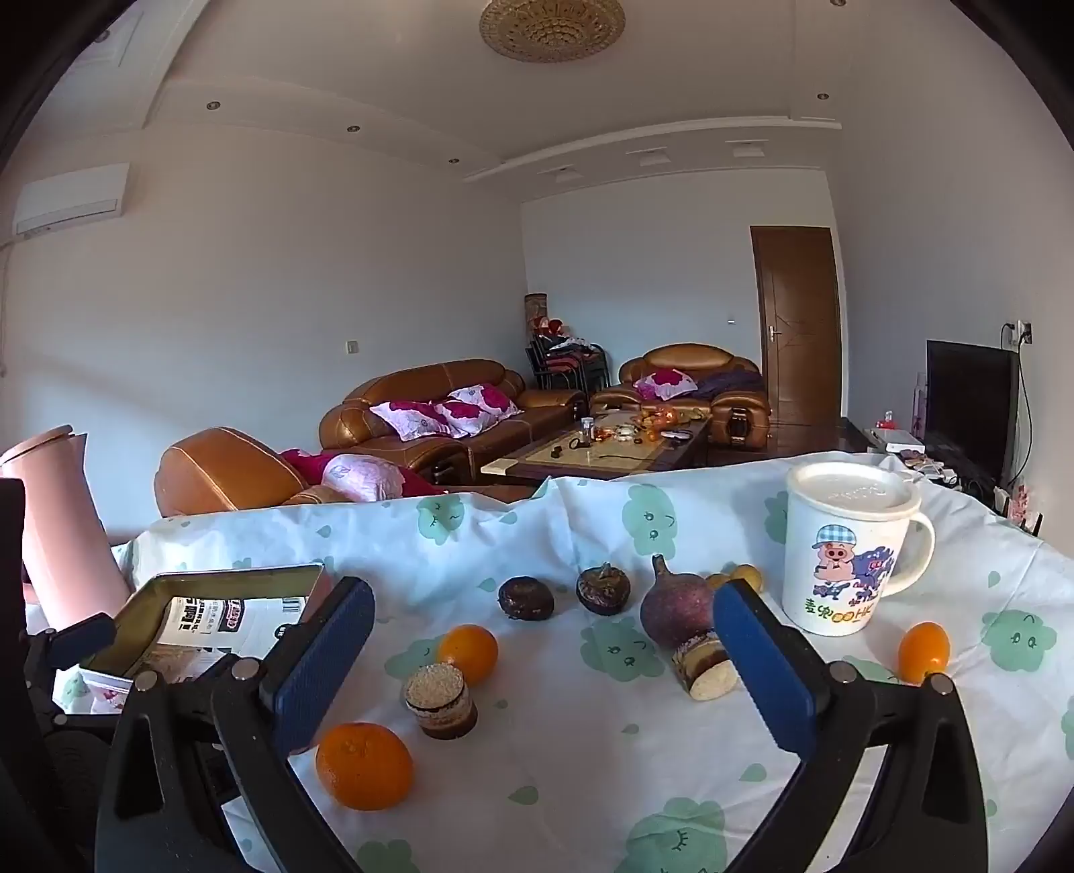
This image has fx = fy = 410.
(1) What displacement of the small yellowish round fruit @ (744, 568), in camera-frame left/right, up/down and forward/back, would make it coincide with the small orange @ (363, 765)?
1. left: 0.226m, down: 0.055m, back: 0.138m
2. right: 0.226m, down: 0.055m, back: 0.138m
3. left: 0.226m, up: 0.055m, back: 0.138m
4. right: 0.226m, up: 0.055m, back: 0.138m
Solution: 1. left: 0.226m, down: 0.055m, back: 0.138m
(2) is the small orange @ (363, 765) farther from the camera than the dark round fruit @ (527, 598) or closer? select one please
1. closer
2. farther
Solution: 1. closer
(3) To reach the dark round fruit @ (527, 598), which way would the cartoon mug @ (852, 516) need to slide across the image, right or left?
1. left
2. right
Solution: 1. left
